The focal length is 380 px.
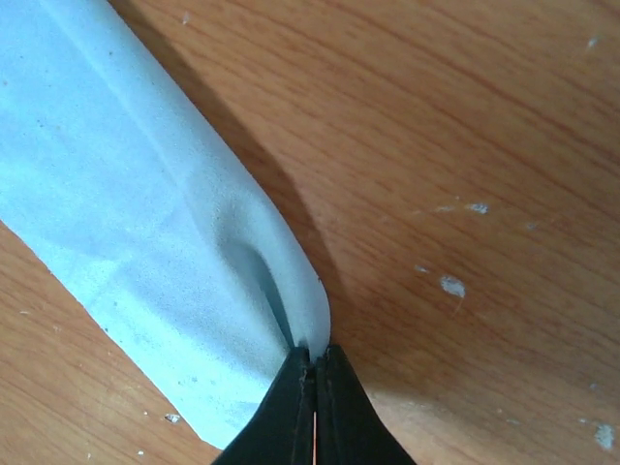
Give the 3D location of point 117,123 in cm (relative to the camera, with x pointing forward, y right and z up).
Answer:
(9.0, -4.6, 2.6)

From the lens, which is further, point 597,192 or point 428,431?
point 428,431

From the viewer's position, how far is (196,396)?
0.355 ft

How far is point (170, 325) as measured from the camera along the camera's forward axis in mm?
102

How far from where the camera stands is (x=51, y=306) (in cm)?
11.4

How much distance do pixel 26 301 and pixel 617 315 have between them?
157 millimetres

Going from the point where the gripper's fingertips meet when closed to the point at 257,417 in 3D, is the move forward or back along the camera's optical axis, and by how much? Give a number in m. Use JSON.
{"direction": "back", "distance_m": 0.034}

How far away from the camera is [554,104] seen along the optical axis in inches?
2.80

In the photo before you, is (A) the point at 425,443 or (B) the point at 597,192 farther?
(A) the point at 425,443

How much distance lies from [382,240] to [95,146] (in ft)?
0.244

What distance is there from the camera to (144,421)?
0.118 metres

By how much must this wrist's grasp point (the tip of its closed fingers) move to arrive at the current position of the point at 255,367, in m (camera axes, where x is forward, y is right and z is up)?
(0.002, -0.016, -0.003)

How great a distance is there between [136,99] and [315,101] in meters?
0.041

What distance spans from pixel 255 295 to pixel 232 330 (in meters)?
0.012

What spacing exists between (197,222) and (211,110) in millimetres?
26

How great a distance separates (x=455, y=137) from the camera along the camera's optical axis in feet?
0.252

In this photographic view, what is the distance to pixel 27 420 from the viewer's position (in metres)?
0.130

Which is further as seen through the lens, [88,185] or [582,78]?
[88,185]

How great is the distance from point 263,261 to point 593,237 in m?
0.070

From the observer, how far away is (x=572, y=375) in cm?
8.3

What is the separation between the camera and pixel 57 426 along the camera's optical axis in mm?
128

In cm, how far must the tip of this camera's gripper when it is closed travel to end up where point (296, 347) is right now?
0.8

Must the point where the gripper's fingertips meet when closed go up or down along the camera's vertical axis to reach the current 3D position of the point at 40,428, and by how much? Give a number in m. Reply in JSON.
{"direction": "down", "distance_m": 0.036}

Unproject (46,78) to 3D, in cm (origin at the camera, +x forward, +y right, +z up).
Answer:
(9.3, -6.5, 3.8)

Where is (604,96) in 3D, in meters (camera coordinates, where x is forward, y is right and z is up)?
(0.069, 0.054, 0.025)
